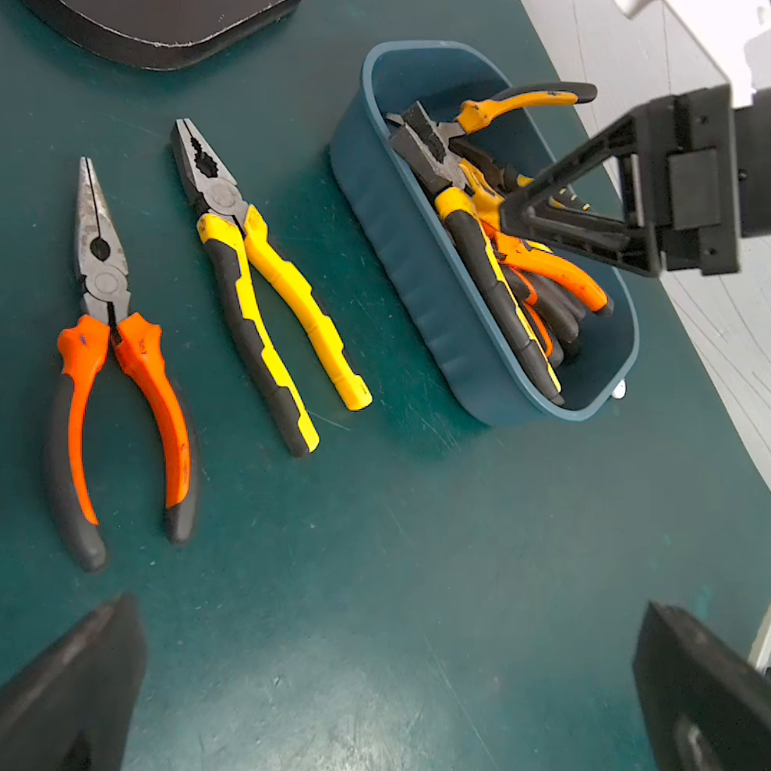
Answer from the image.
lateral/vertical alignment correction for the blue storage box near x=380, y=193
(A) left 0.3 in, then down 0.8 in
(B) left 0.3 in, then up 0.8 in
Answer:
B
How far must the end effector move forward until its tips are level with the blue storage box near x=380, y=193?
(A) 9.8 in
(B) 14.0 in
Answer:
A
